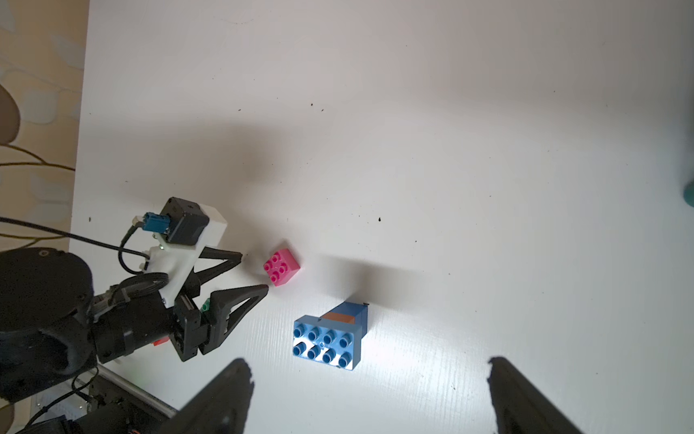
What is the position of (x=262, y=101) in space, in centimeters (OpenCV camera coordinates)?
(-11.3, -14.6, 38.1)

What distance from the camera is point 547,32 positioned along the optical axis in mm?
250

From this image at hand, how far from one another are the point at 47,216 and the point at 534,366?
902 mm

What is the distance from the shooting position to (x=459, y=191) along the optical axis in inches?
10.87

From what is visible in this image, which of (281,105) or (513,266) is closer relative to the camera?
(513,266)

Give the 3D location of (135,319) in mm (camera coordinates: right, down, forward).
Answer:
(-199, 91, 268)

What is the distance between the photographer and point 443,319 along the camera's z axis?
27.9 centimetres

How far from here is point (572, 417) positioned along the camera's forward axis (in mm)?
232

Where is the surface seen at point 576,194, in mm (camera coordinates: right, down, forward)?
(209, -19, 236)

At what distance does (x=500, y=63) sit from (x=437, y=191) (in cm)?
13.2

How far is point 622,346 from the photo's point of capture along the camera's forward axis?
22.0 centimetres

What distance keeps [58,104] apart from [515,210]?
881 mm

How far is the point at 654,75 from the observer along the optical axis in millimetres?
216

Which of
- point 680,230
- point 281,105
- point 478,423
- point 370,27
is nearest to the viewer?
point 680,230

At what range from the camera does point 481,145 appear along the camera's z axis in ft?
0.88

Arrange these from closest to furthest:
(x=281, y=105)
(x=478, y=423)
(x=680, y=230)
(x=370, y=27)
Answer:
1. (x=680, y=230)
2. (x=478, y=423)
3. (x=370, y=27)
4. (x=281, y=105)

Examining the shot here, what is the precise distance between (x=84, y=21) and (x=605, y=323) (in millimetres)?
1029

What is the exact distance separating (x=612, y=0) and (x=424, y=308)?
314 mm

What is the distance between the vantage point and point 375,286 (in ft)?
1.01

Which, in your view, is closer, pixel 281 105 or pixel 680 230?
pixel 680 230

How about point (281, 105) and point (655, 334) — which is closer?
point (655, 334)

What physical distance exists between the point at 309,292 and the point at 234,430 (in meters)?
0.26

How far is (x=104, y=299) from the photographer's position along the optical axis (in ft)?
0.84
